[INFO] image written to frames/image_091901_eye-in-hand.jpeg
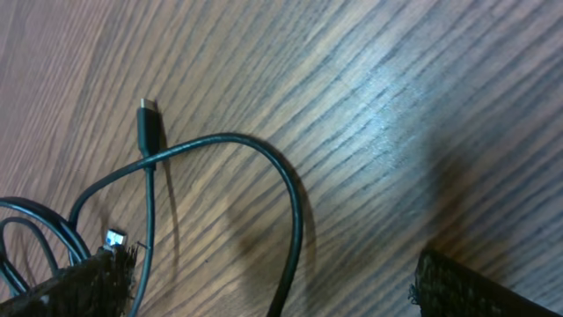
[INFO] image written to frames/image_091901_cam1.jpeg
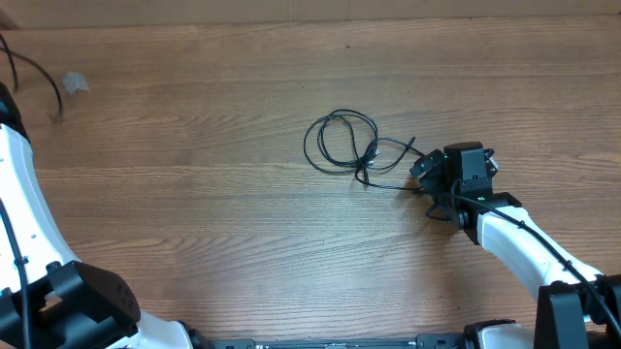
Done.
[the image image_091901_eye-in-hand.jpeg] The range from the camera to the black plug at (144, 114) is 0.159 meters.
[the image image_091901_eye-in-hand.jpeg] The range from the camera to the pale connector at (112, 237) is 0.188 meters.
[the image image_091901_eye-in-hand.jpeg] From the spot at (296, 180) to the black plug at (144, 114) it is 0.094 meters.
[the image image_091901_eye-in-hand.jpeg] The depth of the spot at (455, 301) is 0.076 meters.
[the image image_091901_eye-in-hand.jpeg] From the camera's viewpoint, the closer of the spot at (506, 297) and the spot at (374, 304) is the spot at (506, 297).
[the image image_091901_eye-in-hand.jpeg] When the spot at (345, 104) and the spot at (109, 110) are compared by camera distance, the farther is the spot at (109, 110).
